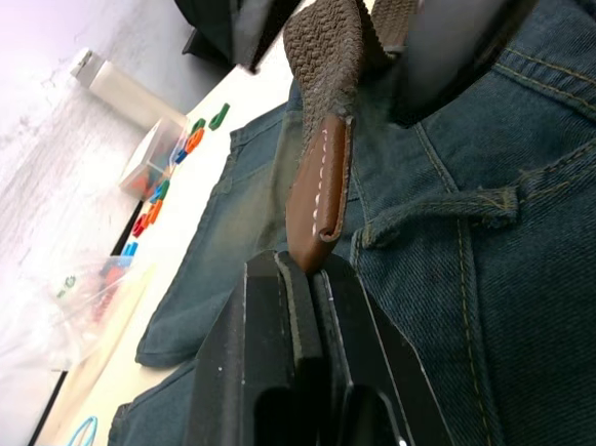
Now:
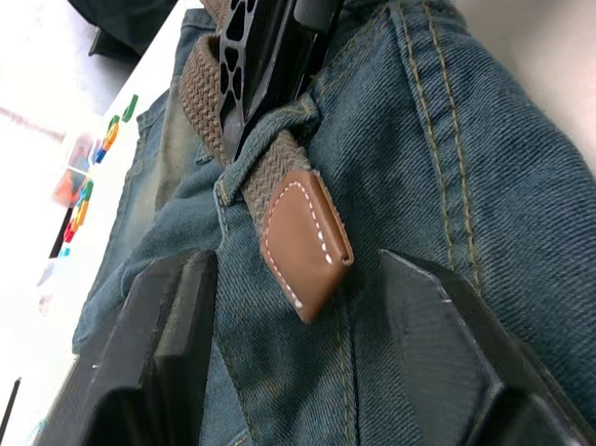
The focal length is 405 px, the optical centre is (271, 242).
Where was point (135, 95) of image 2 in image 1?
[227, 104]
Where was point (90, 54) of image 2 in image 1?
[183, 53]
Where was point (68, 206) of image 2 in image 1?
[139, 199]
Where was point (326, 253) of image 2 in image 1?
moved
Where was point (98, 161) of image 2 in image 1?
[178, 162]
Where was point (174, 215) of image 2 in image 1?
hidden
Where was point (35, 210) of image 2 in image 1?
[109, 199]
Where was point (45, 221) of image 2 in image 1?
[116, 211]
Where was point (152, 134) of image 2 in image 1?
[245, 153]
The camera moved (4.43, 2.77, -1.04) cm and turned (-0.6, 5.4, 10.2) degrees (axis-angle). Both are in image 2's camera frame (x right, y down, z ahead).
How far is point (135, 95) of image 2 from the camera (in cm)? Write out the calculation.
Match in image 1: (227, 104)
Lens distortion: small
Corrected for the turn = (227, 104) rotated by (0.6, -5.4, -10.2) degrees = (163, 110)
Shift in x = 163 - 135 = 28 px
Pixels from centre = 163 - 271 = -108 px
Depth = (focal length * move right - pixels from centre * move ahead) / shift = (405 * 4.43 - (-108) * (-1.04)) / 28 = (1794.15 - 112.32) / 28 = 1681.83 / 28 = 60.1 cm
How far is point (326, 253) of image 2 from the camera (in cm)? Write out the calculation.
Match in image 1: it moved, so can't triangulate
Estimated depth ≈ 10.3 cm
